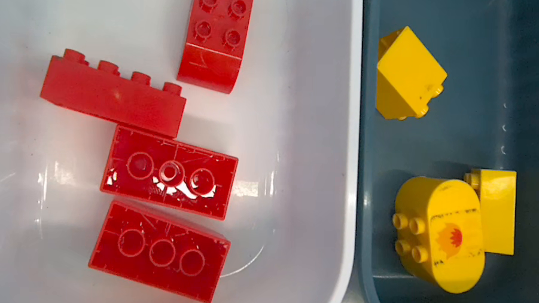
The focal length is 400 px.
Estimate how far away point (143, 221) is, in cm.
20.3
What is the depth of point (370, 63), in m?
0.189
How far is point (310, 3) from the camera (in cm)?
22.9
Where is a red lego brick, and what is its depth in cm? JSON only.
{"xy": [82, 88], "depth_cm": 18.7}
